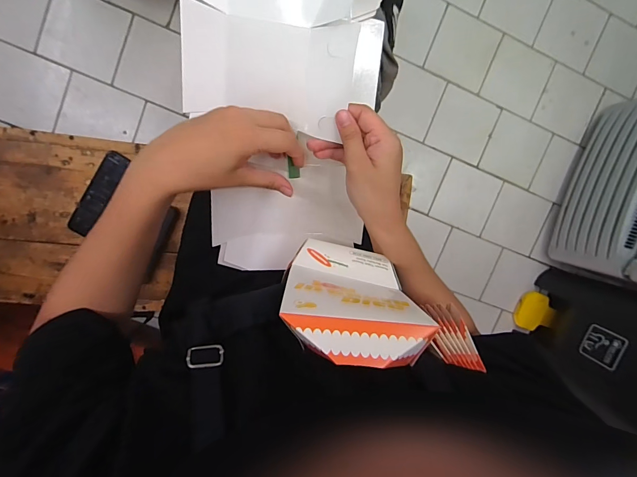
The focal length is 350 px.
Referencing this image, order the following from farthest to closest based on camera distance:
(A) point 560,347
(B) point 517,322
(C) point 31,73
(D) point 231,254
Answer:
(B) point 517,322 → (A) point 560,347 → (C) point 31,73 → (D) point 231,254

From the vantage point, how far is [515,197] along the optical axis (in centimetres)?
119.1

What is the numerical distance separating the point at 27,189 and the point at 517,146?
4.308 ft

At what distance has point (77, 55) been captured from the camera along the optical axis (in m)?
1.001

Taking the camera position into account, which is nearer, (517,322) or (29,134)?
(29,134)

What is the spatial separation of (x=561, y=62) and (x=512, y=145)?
308 millimetres

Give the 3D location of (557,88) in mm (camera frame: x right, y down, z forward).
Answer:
(787, -494, 1150)

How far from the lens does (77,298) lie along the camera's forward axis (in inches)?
13.04

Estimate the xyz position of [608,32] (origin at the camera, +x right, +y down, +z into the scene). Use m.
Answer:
(0.954, -0.679, 1.149)

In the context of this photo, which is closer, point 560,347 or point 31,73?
point 31,73

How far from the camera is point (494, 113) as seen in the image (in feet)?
3.735

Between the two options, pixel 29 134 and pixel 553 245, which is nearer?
pixel 29 134

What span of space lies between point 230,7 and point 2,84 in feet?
3.474

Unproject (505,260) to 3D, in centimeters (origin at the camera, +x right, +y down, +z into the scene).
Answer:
(65.4, 7.8, 122.3)

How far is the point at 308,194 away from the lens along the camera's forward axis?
42.7 centimetres

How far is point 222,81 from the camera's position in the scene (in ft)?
1.176

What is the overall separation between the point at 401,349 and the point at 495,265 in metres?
1.154

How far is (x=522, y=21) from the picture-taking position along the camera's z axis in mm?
1121

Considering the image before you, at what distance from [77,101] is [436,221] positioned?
3.753 feet

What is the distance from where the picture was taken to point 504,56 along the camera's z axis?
43.73 inches

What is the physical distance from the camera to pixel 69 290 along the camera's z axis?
0.331 m

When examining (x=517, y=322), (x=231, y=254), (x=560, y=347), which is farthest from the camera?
(x=517, y=322)

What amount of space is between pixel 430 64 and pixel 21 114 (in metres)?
1.206
